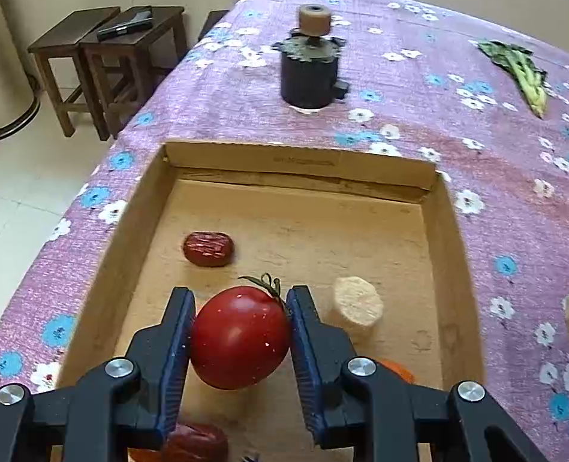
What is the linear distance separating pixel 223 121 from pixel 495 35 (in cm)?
54.6

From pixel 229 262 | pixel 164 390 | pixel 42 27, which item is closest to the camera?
pixel 164 390

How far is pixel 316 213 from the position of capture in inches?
10.33

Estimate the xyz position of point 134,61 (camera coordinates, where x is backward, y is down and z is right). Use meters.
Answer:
(-1.134, -0.601, -0.522)

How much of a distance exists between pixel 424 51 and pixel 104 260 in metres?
0.469

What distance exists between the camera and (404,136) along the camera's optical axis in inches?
12.69

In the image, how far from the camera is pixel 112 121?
1348mm

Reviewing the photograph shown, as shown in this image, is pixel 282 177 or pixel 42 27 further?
pixel 42 27

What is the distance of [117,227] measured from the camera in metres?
0.199

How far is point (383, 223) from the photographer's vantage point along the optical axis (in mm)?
261

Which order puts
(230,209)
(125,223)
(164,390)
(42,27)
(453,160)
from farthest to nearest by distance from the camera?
(42,27), (453,160), (230,209), (125,223), (164,390)

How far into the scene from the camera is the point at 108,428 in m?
0.060

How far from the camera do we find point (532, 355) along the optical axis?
8.03 inches

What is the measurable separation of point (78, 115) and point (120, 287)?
1672 millimetres

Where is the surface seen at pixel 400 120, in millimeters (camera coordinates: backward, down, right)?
(-327, -102, 111)

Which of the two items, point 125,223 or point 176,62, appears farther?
point 176,62

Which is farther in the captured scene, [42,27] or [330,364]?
[42,27]

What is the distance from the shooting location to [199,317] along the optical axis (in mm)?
107

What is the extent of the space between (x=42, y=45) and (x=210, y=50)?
1141 millimetres

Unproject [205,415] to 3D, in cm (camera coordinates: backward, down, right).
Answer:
(-17.4, 9.8, -3.8)

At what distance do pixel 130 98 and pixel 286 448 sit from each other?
149.6 centimetres

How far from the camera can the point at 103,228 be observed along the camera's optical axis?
9.32 inches

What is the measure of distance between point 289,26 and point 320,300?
0.394 m
